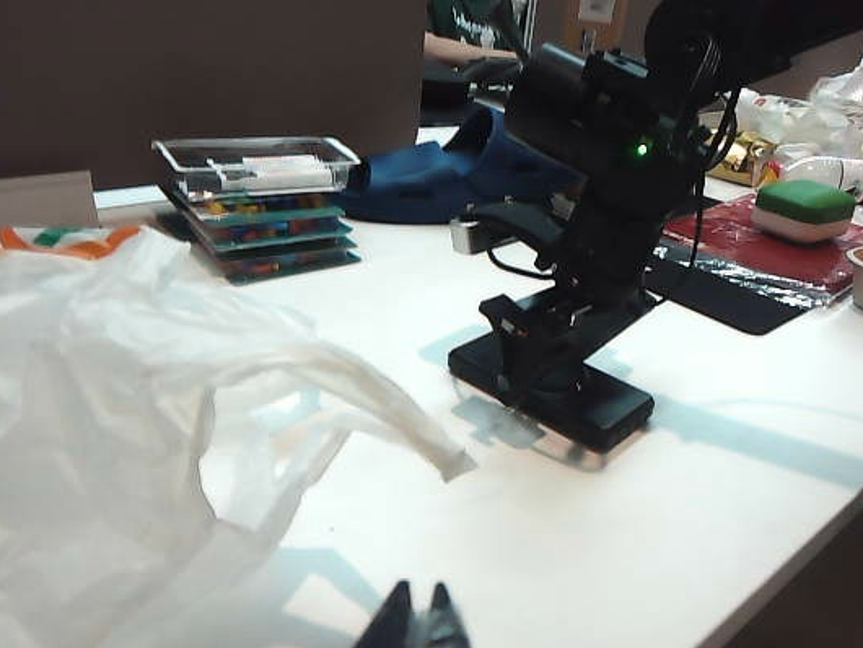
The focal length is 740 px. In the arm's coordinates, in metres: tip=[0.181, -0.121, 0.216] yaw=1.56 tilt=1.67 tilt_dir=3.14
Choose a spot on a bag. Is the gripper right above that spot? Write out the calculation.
Bag: at (105, 411)
Where the gripper would land: below the picture
Offset right in the picture ~ -0.123 m
Offset up in the picture ~ 0.148 m
Picture right, in the arm's axes = (cos(yaw), sin(yaw)) = (cos(1.56), sin(1.56)) = (0.011, 1.000)
Picture up, in the arm's axes = (-sin(yaw), cos(yaw)) = (-1.000, 0.011)
Move = offset right * picture right + offset up * picture up = -0.123 * (0.011, 1.000) + 0.148 * (-1.000, 0.011) = (-0.149, -0.121) m
Goal = tip + move = (0.181, -0.121) + (-0.149, -0.121) = (0.032, -0.242) m
Length of the move = sqrt((-0.149)**2 + (-0.121)**2) = 0.192 m
Lined up (within 0.02 m)? 0.192 >= 0.02, so no
